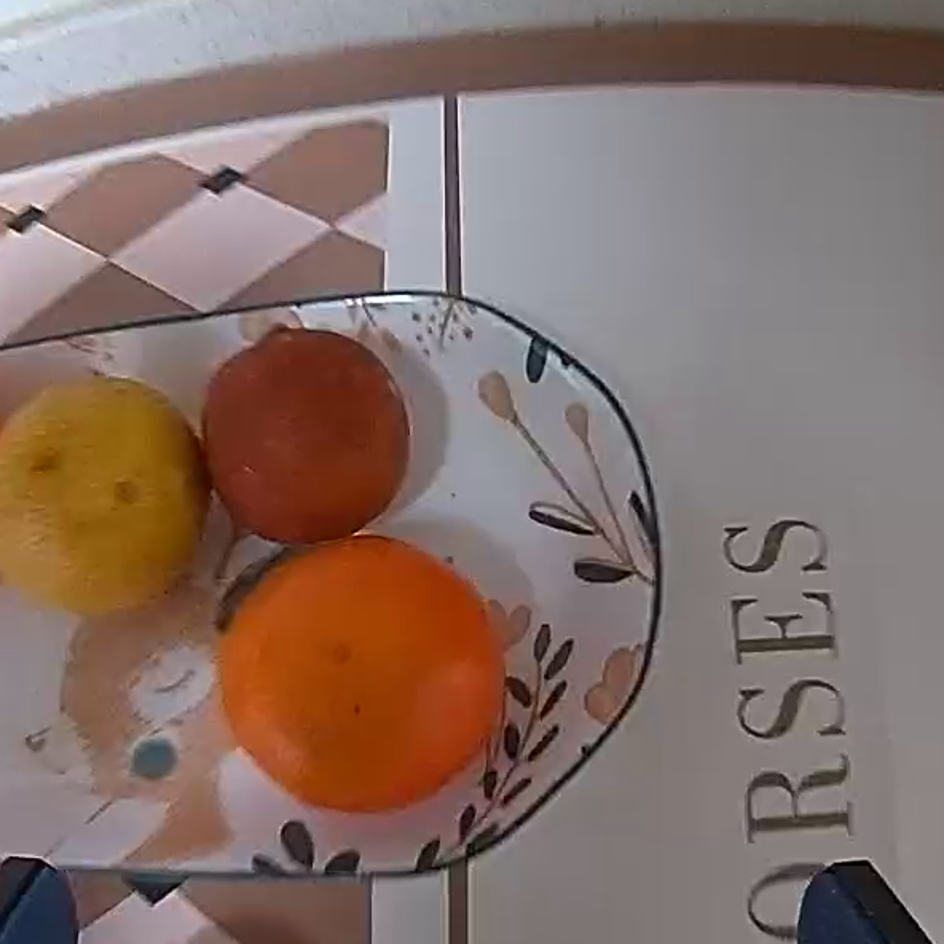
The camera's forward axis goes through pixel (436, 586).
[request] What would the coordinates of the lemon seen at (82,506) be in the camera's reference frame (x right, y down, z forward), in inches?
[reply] (-3.4, -0.9, 9.0)
